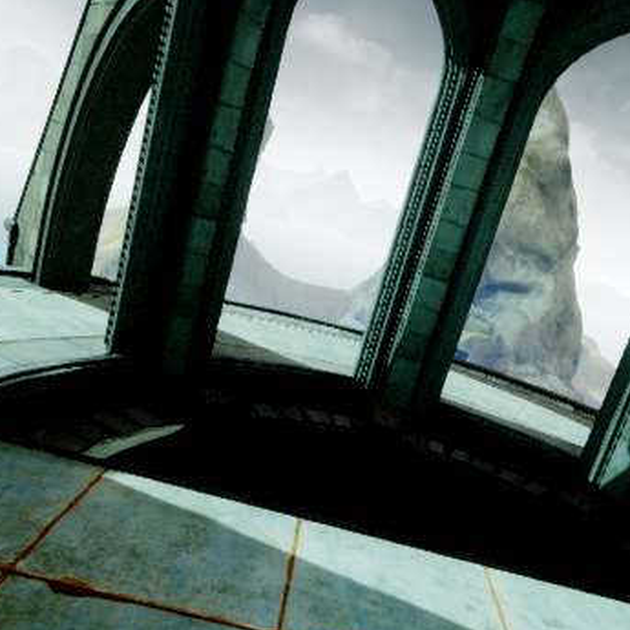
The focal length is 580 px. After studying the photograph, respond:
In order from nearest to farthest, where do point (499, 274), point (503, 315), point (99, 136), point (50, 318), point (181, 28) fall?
point (181, 28) → point (50, 318) → point (99, 136) → point (503, 315) → point (499, 274)

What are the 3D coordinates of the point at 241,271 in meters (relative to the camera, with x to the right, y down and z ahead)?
(-8.73, -5.17, 74.33)

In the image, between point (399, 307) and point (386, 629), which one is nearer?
point (386, 629)

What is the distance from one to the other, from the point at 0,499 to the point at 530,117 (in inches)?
289

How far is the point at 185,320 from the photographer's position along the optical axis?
7.20m

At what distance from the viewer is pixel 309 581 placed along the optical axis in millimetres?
3997

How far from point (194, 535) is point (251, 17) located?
5235mm

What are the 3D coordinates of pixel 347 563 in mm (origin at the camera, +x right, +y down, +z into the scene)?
(260, 1901, 4315)

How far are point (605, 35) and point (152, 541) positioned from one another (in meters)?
7.71

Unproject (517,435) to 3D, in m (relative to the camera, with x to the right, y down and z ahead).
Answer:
(3.03, 1.80, 8.33)

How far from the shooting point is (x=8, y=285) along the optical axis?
900 cm

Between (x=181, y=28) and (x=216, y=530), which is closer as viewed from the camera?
(x=216, y=530)

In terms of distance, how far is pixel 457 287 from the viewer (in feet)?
26.6

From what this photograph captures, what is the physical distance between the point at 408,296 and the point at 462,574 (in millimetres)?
4369

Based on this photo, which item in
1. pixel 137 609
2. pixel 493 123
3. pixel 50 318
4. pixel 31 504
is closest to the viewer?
pixel 137 609

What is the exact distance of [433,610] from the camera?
3.99m

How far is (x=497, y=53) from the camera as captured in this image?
7.28 m

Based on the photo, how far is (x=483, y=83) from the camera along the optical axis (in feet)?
24.4

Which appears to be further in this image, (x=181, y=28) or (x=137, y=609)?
(x=181, y=28)

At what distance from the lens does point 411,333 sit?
8.14 m

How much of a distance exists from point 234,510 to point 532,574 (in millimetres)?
2822

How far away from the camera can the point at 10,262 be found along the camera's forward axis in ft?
34.3

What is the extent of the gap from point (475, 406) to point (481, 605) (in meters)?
5.37
